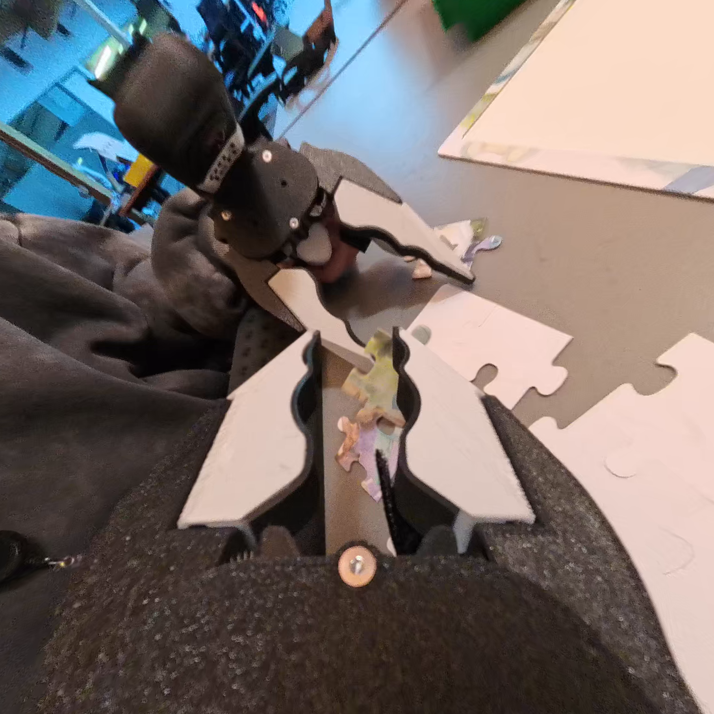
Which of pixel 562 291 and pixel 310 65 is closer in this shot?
pixel 562 291

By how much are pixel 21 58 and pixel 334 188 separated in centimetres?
718.3

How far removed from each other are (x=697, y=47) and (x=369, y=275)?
0.226m

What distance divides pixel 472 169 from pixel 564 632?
28.3 centimetres

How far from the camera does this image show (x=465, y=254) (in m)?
0.219

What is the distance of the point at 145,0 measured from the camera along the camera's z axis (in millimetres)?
4439

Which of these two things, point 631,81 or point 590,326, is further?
point 631,81

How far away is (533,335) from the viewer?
0.168m

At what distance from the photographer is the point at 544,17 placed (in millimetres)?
268

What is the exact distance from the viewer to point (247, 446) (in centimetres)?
7.7

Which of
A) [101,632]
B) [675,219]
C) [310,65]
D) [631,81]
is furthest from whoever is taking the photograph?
[310,65]

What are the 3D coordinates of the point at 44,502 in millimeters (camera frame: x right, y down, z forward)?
(-224, 104, 229)

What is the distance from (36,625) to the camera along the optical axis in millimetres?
203

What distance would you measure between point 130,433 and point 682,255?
0.386 meters

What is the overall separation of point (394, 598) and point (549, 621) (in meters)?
0.022

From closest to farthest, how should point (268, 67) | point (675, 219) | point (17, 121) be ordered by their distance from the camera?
point (675, 219) → point (268, 67) → point (17, 121)

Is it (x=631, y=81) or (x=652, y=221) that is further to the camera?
(x=631, y=81)

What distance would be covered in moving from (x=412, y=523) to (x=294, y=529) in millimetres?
28

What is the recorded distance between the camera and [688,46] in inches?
7.00

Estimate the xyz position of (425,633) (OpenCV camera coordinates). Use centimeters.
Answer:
(1.0, 3.9, 4.3)

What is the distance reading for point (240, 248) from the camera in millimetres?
205

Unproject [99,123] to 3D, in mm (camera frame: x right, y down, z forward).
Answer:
(-3762, -3408, 4764)

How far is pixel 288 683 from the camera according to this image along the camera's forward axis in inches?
1.55
